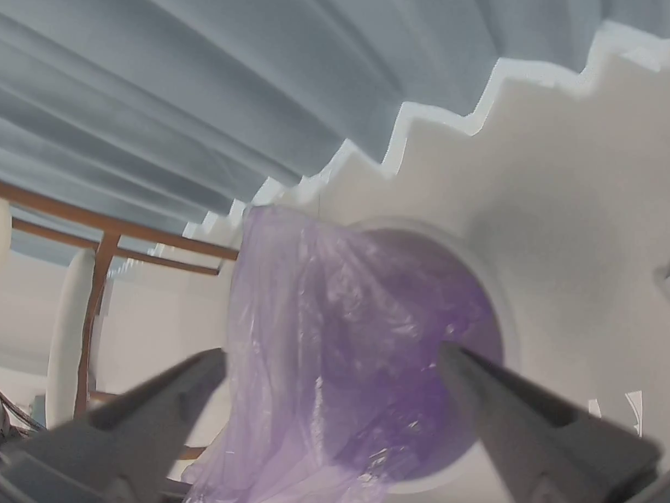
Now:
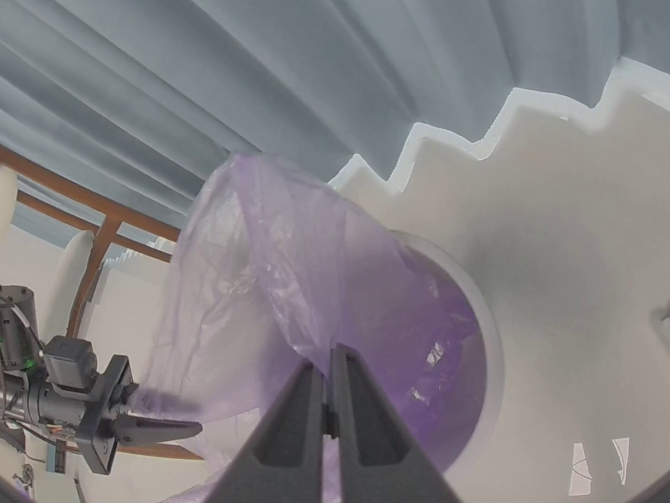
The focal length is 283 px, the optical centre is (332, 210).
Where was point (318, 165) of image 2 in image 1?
[310, 154]
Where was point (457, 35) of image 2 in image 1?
[438, 12]
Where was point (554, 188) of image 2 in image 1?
[547, 156]
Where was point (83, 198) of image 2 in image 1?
[79, 218]
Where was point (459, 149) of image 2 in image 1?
[450, 126]
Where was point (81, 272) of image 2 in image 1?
[87, 292]
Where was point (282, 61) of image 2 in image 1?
[264, 55]
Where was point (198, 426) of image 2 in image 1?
moved
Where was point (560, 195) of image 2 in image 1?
[553, 162]
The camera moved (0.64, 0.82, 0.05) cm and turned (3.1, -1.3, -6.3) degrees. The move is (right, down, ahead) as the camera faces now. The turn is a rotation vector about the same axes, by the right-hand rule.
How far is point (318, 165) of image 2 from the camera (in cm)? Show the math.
In image 1: (310, 154)
Lens distortion: small
Without the rotation = (310, 154) rotated by (-3.1, 1.3, 6.3) degrees = (322, 168)
Shift in x = 322 − 318 = 4 px, too small to triangulate
Depth ≈ 63.1 cm
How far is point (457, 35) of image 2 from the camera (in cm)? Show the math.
In image 1: (438, 12)
Lens distortion: too large to triangulate
Depth ≈ 33.0 cm
